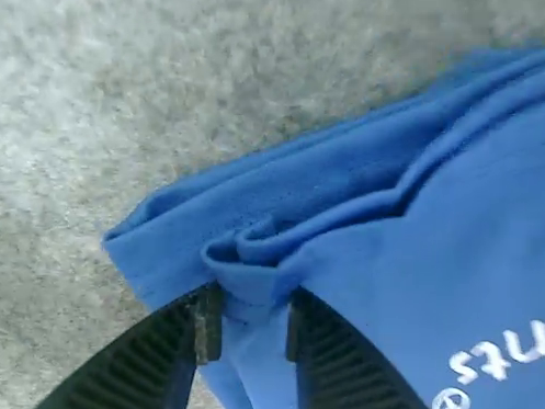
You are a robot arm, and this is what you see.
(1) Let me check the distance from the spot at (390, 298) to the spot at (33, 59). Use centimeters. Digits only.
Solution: 11.9
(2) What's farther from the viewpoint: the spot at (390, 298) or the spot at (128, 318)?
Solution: spot at (128, 318)
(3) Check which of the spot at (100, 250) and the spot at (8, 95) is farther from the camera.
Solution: spot at (100, 250)
